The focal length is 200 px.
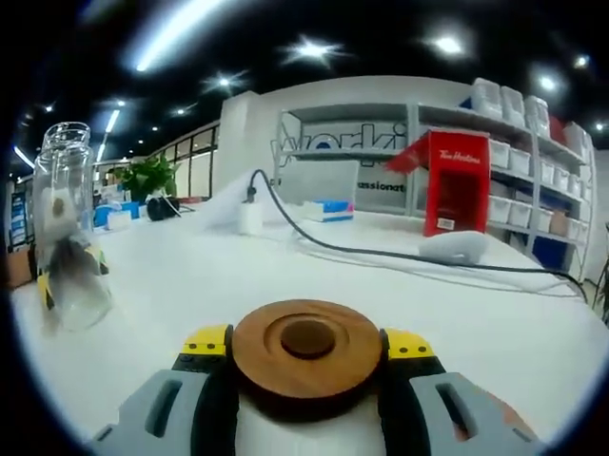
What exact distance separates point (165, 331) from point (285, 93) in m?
3.452

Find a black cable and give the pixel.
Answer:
(381, 255)

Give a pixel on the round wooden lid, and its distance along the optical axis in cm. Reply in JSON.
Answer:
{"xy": [305, 357], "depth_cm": 7.6}

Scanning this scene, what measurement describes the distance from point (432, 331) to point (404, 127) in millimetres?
2622

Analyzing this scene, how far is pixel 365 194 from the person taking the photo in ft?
8.231

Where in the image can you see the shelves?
(533, 171)

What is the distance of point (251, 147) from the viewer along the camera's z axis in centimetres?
294.7

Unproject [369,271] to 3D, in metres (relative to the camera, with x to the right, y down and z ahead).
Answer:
(0.072, 0.047, 0.249)

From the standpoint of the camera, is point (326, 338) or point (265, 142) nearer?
point (326, 338)

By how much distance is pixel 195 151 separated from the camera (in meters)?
4.203

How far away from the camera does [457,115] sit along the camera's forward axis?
143.9 cm

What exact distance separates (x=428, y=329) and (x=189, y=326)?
184mm

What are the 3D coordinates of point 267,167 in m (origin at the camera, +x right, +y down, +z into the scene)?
(-0.714, -1.043, 2.968)

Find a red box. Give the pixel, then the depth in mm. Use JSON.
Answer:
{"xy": [460, 193], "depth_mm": 372}

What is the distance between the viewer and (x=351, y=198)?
987 mm

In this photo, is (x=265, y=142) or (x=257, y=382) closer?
(x=257, y=382)

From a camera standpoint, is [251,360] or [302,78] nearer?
[251,360]

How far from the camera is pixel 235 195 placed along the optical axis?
411 millimetres

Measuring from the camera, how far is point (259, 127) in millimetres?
2907

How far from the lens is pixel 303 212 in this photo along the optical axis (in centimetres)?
62.9

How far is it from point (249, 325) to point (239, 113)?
140.97 inches
